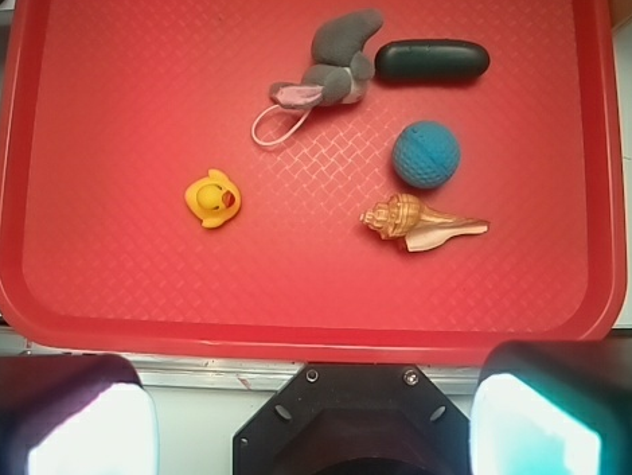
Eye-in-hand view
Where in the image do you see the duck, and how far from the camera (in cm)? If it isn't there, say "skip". (x=214, y=198), 28 centimeters
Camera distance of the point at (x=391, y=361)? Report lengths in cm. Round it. Roughly 27 centimeters.
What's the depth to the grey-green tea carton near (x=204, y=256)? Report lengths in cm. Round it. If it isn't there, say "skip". skip
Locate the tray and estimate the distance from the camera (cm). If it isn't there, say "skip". (x=127, y=45), 30 centimeters
